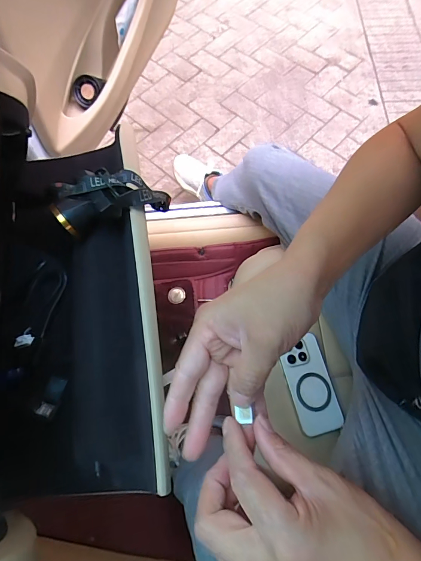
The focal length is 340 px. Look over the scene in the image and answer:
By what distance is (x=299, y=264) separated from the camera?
25.0 cm

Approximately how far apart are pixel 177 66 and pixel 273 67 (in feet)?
1.517

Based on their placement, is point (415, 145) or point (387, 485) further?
point (415, 145)

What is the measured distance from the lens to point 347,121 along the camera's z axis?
1.478m

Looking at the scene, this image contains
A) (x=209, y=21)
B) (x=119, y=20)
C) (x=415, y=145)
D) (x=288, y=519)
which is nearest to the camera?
(x=288, y=519)

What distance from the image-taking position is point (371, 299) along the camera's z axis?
477 mm

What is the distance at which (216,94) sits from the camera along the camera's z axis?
154.9cm

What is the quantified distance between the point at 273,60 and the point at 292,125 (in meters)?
0.444

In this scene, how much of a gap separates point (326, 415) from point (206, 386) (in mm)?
344

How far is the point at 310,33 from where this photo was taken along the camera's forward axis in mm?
1758

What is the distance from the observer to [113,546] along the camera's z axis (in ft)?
1.593

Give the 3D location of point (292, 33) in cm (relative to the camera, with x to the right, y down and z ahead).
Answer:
(42.2, -127.8, 176.0)

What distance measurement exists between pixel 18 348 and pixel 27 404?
69 mm

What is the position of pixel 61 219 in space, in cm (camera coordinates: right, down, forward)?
(-16.7, -6.8, 38.0)

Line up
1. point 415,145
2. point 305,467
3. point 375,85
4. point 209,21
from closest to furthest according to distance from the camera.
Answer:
point 305,467 → point 415,145 → point 375,85 → point 209,21

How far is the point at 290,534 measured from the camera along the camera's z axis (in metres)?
0.185

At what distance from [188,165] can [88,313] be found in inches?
33.52

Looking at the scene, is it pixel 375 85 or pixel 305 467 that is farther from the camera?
pixel 375 85

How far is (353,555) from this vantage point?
182 millimetres

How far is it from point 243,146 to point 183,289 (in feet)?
2.763

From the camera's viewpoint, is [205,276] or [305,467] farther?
[205,276]

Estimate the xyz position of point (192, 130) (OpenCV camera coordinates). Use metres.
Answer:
(-0.077, -0.635, 1.443)

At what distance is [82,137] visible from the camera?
797 millimetres
